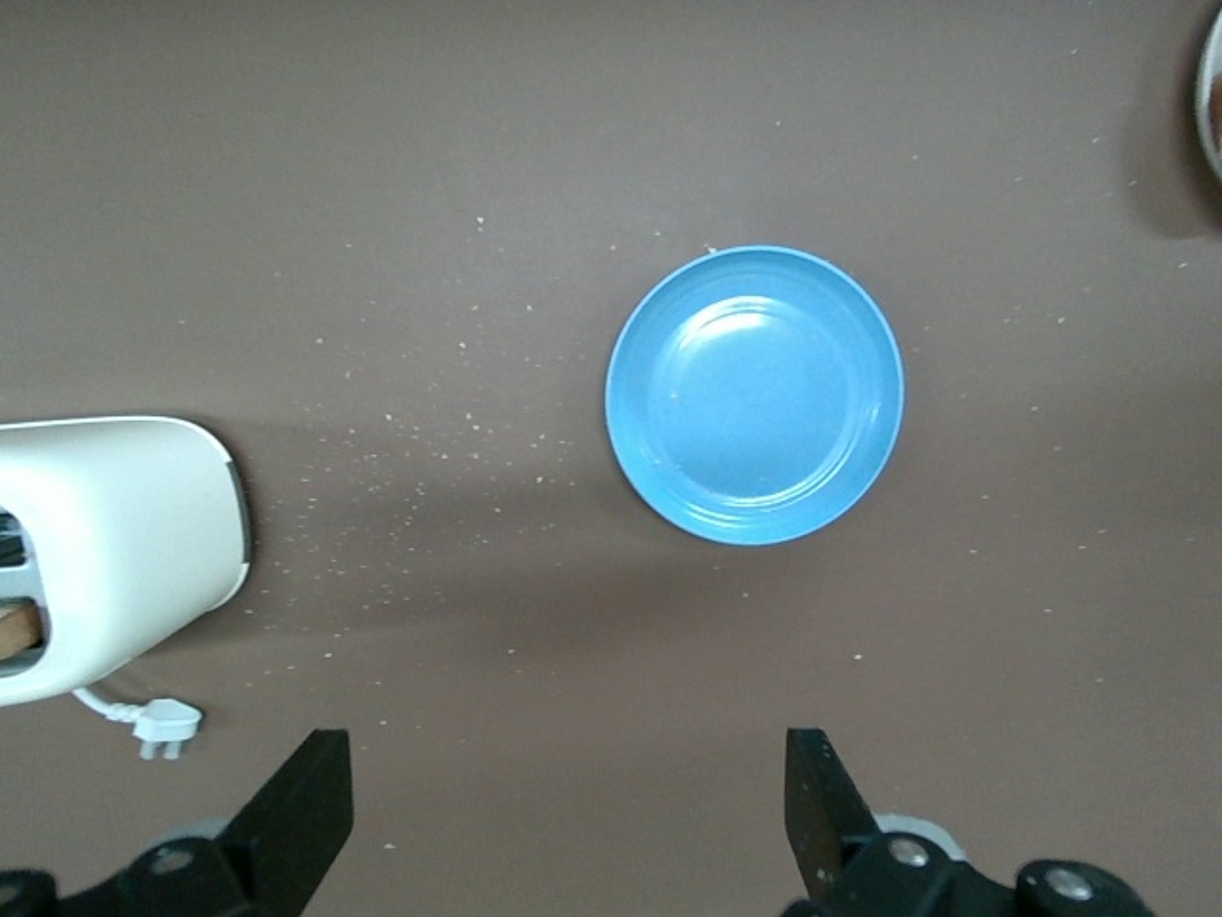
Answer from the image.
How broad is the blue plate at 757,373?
~0.198 m
